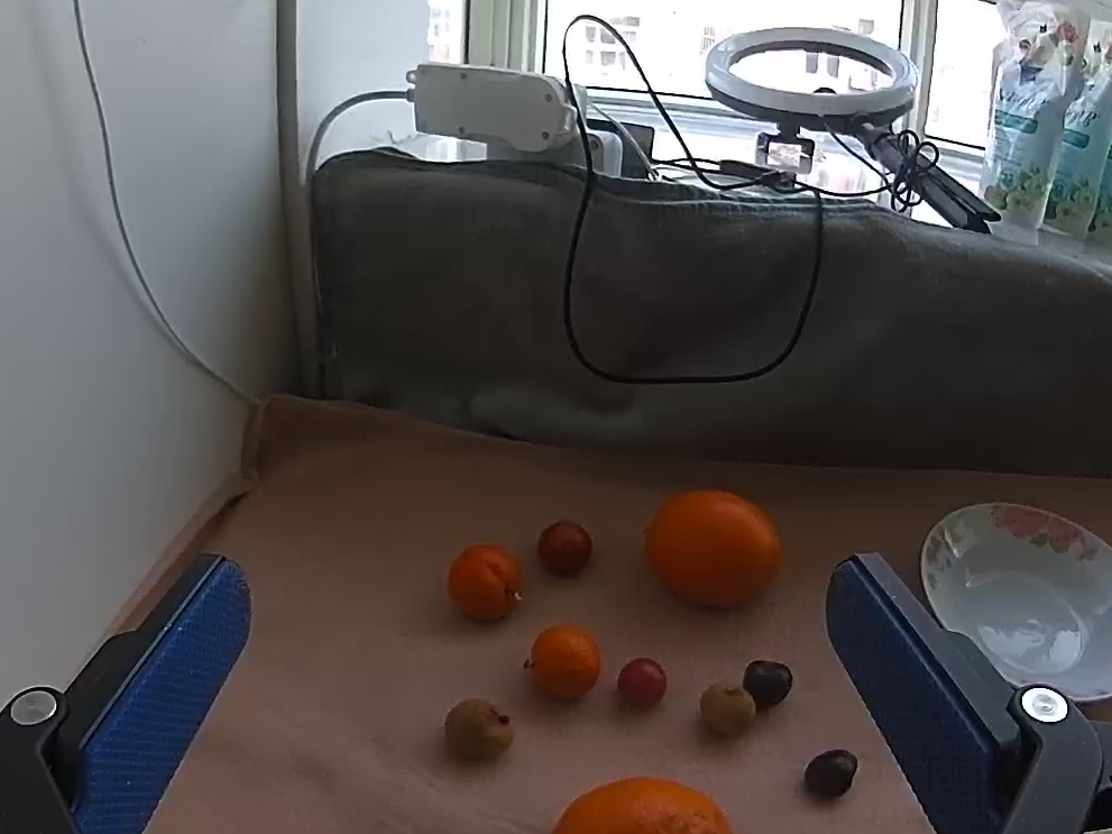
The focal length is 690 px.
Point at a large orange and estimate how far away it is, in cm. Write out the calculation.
Position in the image: (710, 542)
Opposite edges: (671, 589), (755, 505)
Apparent size = sqrt((755 - 671)**2 + (589 - 505)**2) = 119 px
Physical size ~ 6.4 cm
Depth = focal length * physical size / apparent size = 690 * 6.4 / 119 = 37.1 cm
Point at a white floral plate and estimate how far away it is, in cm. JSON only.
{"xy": [1041, 593], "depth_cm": 34.3}
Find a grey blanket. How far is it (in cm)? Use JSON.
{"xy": [947, 349], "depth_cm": 40.2}
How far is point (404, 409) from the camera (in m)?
0.495
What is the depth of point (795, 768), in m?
0.263
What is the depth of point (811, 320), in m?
0.416
